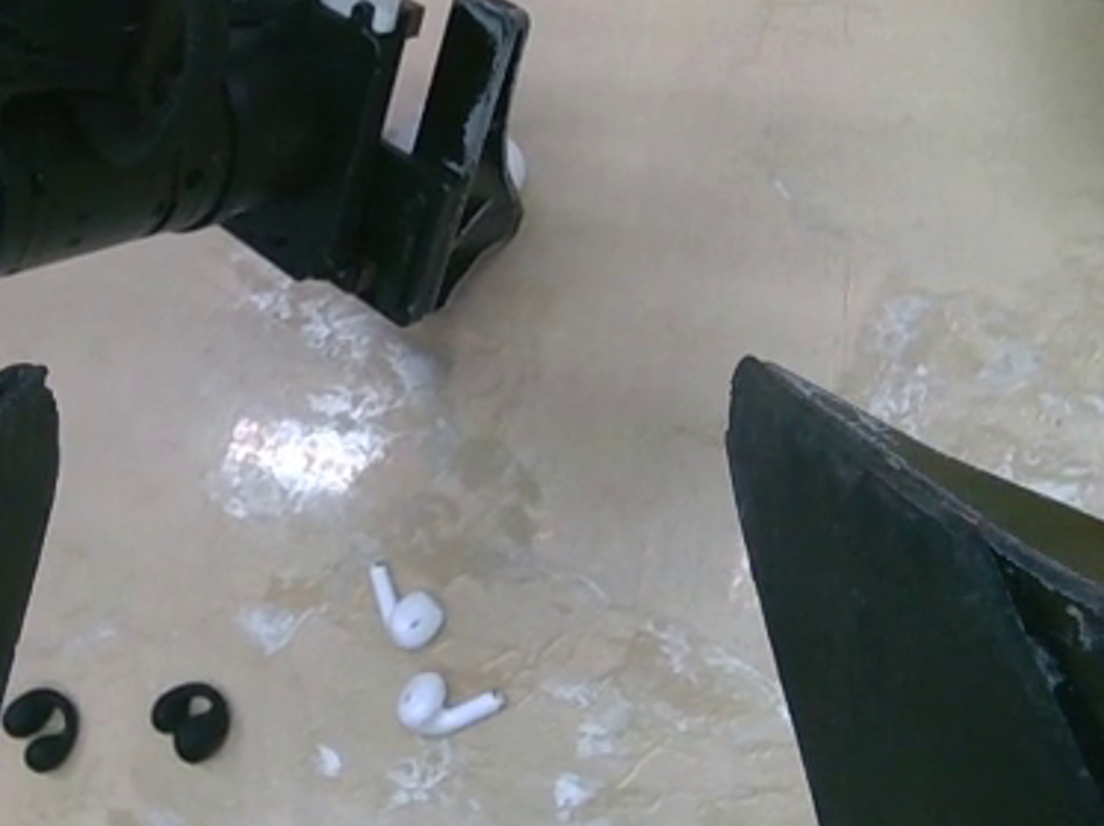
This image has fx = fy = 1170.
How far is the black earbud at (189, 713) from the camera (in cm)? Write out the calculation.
Real span ≈ 2.5 cm
Endpoints: (171, 691), (218, 748)
Span in pixels = √((218 − 171)² + (748 − 691)²) = 74 px
Distance = focal length × real span / span in pixels = 1170 × 2.5 / 74 = 39.5 cm
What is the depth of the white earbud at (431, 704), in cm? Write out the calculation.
Real span ≈ 2.4 cm
Endpoints: (403, 696), (479, 719)
Span in pixels = √((479 − 403)² + (719 − 696)²) = 79 px
Distance = focal length × real span / span in pixels = 1170 × 2.4 / 79 = 35.5 cm
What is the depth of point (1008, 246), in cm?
35.6
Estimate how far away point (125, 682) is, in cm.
40.0
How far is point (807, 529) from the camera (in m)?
0.119
